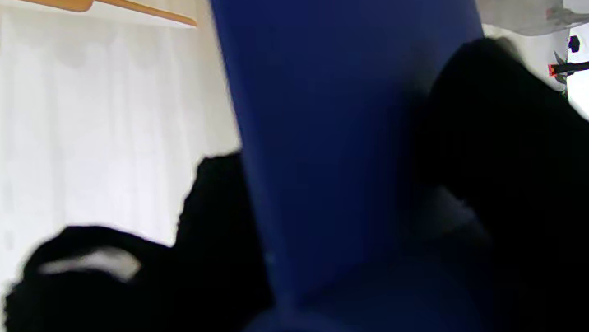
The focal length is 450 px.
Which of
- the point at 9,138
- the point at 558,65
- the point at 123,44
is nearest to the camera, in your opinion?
the point at 9,138

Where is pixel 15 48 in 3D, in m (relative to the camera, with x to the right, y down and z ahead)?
(-0.202, -0.085, 0.313)

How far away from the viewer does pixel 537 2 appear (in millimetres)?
697

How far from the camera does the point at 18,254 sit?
277 mm

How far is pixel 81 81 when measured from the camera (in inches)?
13.14

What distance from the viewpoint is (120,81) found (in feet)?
1.158

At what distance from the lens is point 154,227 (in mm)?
332

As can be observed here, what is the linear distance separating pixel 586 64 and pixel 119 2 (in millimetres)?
920

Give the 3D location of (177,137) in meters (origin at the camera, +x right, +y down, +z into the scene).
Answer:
(-0.097, -0.024, 0.366)

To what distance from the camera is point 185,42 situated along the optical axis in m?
0.403

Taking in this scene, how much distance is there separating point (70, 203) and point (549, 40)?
37.15 inches

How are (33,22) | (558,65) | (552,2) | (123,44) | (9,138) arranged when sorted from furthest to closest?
(558,65) > (552,2) > (123,44) > (33,22) > (9,138)

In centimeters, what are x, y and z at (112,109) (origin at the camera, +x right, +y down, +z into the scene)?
(-14.1, -4.3, 34.1)

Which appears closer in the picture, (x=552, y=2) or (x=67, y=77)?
(x=67, y=77)

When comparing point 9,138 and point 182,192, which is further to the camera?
point 182,192

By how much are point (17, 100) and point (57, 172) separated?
5.8 centimetres

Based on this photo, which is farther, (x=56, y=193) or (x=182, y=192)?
(x=182, y=192)

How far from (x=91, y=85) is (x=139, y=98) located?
0.037 meters

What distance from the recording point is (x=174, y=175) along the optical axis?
354mm

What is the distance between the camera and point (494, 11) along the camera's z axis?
2.399ft

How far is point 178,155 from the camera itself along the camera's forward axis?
0.362m

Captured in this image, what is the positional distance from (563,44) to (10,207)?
1.014 metres
